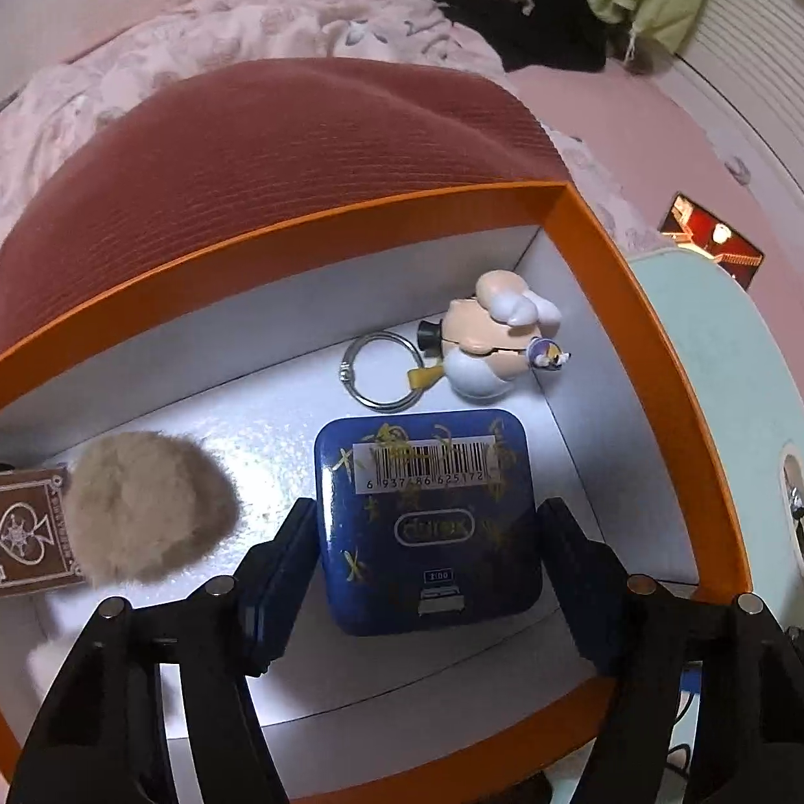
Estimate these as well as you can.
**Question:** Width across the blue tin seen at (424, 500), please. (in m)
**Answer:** 0.060 m.

